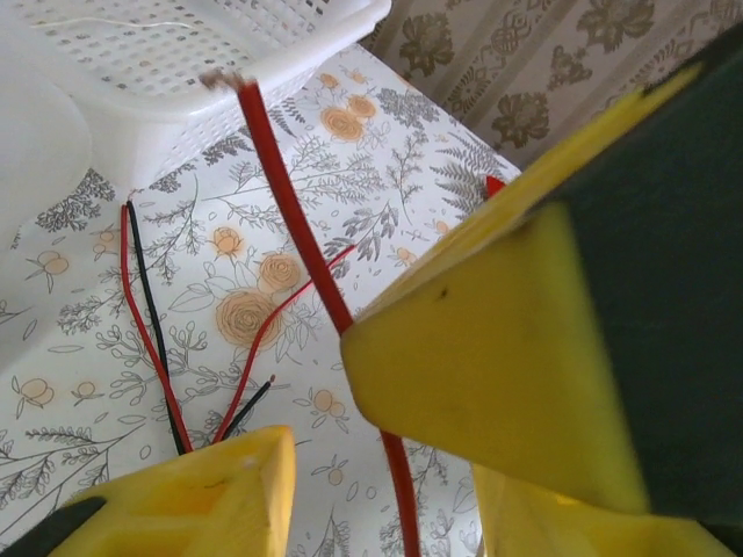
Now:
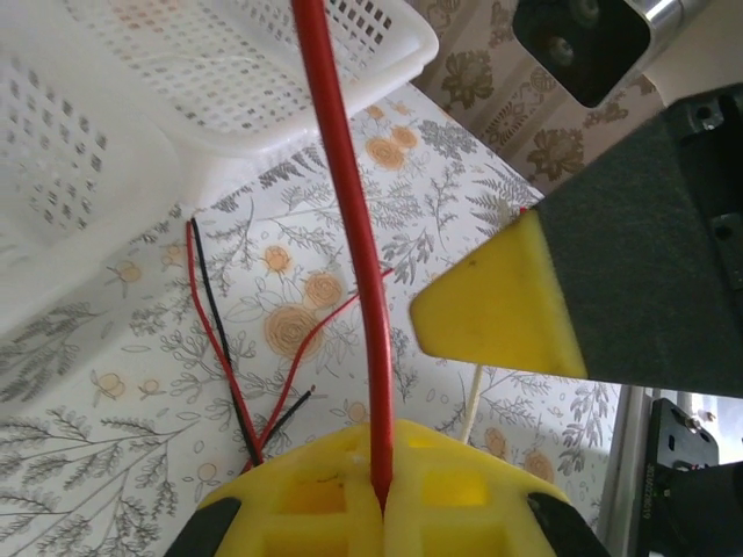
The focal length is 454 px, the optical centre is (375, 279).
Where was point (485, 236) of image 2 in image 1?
[452, 206]
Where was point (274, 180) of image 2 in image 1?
[220, 156]
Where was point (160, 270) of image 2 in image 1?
[92, 260]
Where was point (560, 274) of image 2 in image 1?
moved
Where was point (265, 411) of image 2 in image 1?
[220, 407]
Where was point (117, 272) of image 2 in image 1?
[40, 264]
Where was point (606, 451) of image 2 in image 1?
hidden
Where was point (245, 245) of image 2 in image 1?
[190, 227]
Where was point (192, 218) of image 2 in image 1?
[128, 201]
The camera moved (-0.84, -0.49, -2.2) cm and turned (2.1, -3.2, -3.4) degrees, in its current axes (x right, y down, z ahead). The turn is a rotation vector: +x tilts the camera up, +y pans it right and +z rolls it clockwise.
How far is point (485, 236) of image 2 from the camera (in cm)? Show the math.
In image 1: (452, 206)
Lens distortion: small
Without the rotation = (452, 206) rotated by (-2.1, 3.2, 3.4) degrees = (482, 228)
Parallax in y = 228 − 236 = -8 px, too small to triangulate
Depth by eye ≈ 43.6 cm
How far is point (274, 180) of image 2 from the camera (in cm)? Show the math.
In image 1: (220, 156)
Lens distortion: small
Without the rotation = (220, 156) rotated by (-2.1, 3.2, 3.4) degrees = (256, 168)
Parallax in x = 256 − 274 = -18 px
Pixels from centre = 256 − 375 = -119 px
Depth = (focal length × move right − pixels from centre × move ahead) / parallax = (454 × (-0.84) − (-119) × (-2.2)) / (-18) = (-381.36 − 261.8) / (-18) = -643.16 / (-18) = 35.7 cm
